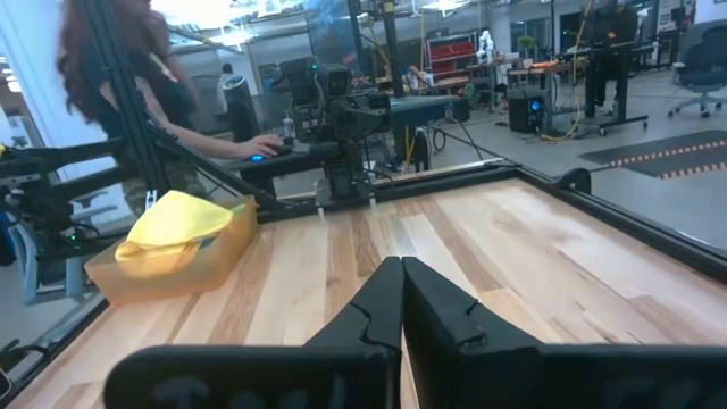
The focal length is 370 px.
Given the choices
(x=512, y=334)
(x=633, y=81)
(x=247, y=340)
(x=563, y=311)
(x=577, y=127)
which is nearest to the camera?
(x=512, y=334)

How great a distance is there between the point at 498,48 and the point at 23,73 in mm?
4932

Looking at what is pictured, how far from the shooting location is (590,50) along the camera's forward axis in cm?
409.8

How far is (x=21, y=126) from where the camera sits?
3024 millimetres

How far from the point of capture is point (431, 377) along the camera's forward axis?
0.074 meters

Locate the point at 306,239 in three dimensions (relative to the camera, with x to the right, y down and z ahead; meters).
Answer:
(-0.103, 0.056, 0.646)

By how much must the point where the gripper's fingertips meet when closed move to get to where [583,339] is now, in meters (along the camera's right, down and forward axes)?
(0.182, 0.098, 0.214)

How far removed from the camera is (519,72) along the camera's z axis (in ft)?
15.580

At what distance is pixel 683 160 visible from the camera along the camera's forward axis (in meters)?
3.018

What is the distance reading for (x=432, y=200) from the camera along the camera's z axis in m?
0.734

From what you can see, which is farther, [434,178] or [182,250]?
[434,178]

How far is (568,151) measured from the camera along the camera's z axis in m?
3.826

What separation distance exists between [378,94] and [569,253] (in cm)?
38.6

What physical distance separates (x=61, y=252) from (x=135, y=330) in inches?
17.88

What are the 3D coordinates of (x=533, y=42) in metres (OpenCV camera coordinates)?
(2.177, -2.131, 4.741)

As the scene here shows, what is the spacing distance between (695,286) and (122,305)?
2.276ft

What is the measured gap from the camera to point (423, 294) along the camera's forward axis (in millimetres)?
79

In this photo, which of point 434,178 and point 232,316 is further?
point 434,178

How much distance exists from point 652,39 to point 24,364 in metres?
5.599

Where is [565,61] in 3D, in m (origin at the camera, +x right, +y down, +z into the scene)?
(2.398, -1.743, 4.387)

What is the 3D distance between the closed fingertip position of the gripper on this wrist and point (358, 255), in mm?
449

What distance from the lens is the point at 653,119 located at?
14.430 ft

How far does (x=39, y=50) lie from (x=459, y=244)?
3920mm

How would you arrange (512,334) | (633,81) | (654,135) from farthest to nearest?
(633,81), (654,135), (512,334)

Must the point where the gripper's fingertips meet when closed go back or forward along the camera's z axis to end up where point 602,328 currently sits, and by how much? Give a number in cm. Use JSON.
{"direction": "forward", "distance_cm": 22.3}

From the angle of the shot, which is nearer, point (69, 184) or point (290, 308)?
point (290, 308)

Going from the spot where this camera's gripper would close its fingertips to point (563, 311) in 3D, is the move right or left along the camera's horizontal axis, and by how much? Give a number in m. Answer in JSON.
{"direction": "right", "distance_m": 0.186}
